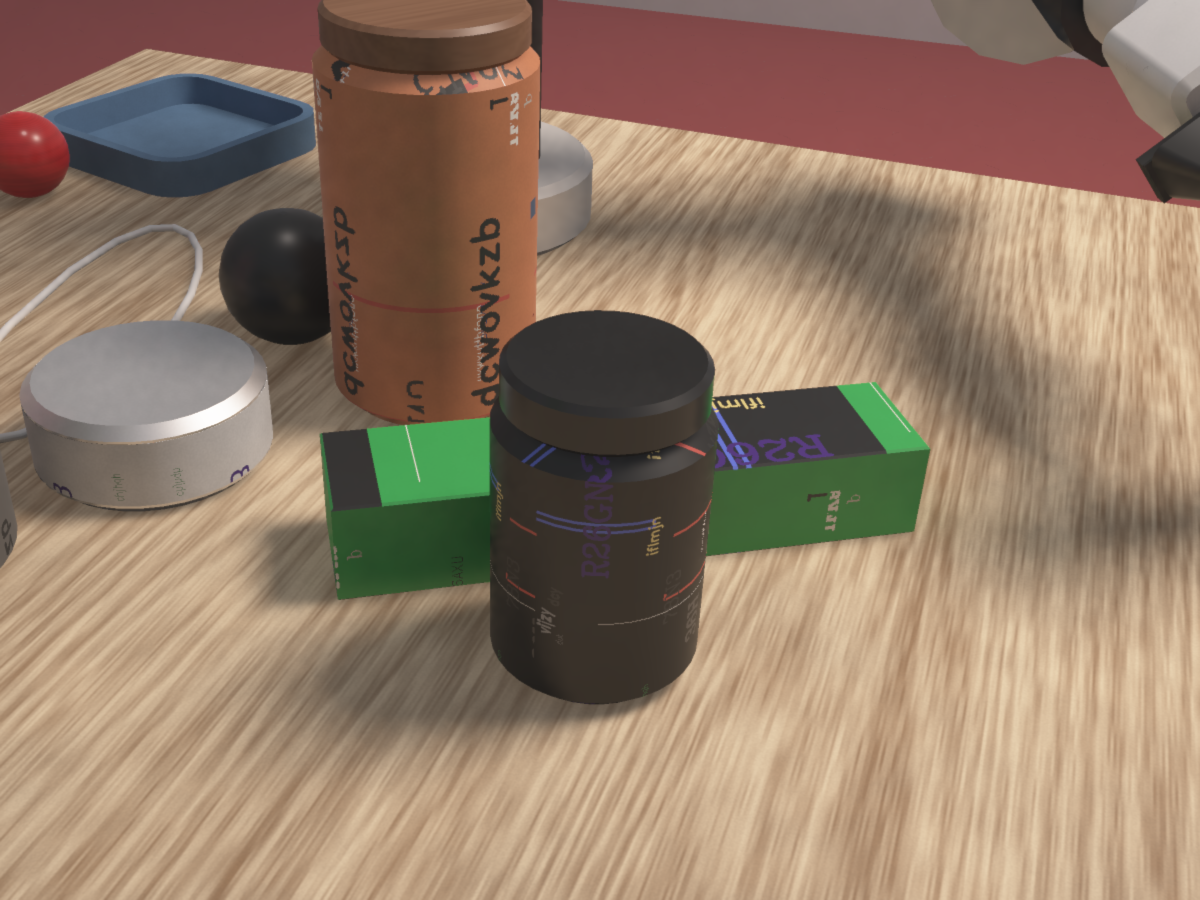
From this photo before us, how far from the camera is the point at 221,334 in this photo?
0.52 meters

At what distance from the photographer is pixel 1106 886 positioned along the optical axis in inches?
14.26

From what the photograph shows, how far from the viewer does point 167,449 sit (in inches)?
18.53

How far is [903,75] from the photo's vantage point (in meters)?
2.99

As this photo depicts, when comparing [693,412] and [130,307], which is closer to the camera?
[693,412]

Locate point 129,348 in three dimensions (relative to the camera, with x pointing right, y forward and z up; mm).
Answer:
(-173, 511, 37)

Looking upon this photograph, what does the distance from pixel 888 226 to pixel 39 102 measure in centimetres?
50.5

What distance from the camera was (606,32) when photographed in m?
3.18

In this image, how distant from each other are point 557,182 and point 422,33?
213 millimetres

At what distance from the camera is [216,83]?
818mm

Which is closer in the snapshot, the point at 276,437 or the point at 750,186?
the point at 276,437

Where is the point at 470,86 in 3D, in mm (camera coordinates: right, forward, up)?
(-43, 467, 122)

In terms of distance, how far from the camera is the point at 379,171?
479mm

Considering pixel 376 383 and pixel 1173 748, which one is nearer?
pixel 1173 748

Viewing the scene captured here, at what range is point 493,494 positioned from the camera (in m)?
0.39

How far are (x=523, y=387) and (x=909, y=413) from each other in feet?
0.81

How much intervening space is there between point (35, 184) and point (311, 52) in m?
2.40

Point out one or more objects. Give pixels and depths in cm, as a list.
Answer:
- can (147, 415): 47.2 cm
